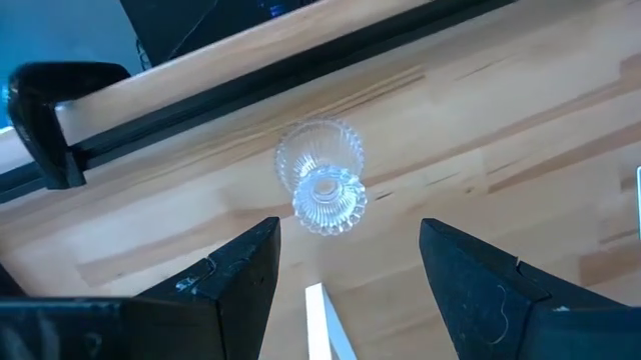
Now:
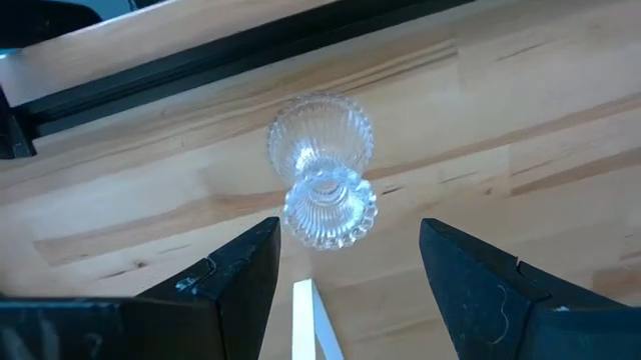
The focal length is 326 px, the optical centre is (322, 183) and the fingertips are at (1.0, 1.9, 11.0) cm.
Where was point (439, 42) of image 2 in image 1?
[409, 68]
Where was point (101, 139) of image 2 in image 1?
[136, 169]
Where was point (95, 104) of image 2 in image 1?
[133, 139]
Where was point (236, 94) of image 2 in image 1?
[247, 123]
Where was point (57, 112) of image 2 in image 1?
[103, 148]
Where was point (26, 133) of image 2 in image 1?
[79, 166]
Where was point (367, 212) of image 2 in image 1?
[359, 201]
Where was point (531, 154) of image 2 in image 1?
[501, 154]
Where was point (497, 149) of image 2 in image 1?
[471, 152]
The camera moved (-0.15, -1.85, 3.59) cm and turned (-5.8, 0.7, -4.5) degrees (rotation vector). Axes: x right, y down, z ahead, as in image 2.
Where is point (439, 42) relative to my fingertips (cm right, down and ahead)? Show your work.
In image 1: (409, 68)
Lens distortion: small
Corrected for the turn = (409, 68) rotated by (5.8, -0.7, 4.5) degrees = (419, 37)
Shift in x = 419 − 439 = -20 px
Pixels from centre = 419 − 322 = 97 px
Depth = (focal length × move right − pixels from centre × move ahead) / shift = (326 × (-0.15) − 97 × 3.59) / (-20) = (-48.9 − 348.23) / (-20) = -397.13 / (-20) = 19.9 cm
Right of the camera = (x − centre x) × depth / focal length = (439 − 322) × 19.9 / 326 = 7.1 cm
Down from the camera = (y − centre y) × depth / focal length = (42 − 183) × 19.9 / 326 = -8.6 cm
From the fingertips = (right, down, depth) − fingertips = (7.1, -8.6, 19.9) − (1.0, 1.9, 11.0) = (6.1, -10.5, 8.9) cm
Would the fingertips close on that exact spot? no
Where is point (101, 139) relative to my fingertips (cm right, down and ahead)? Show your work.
In image 1: (136, 169)
Lens distortion: small
Corrected for the turn = (136, 169) rotated by (5.8, -0.7, 4.5) degrees = (131, 120)
Shift in x = 131 − 101 = 30 px
Pixels from centre = 131 − 322 = -191 px
Depth = (focal length × move right − pixels from centre × move ahead) / shift = (326 × (-0.15) − (-191) × 3.59) / 30 = (-48.9 − (-685.69)) / 30 = 636.79 / 30 = 21.2 cm
Right of the camera ≈ -14.6 cm
Down from the camera ≈ -2.9 cm
From the fingertips = (right, down, depth) − fingertips = (-14.6, -2.9, 21.2) − (1.0, 1.9, 11.0) = (-15.6, -4.8, 10.2) cm
Would the fingertips close on that exact spot? no
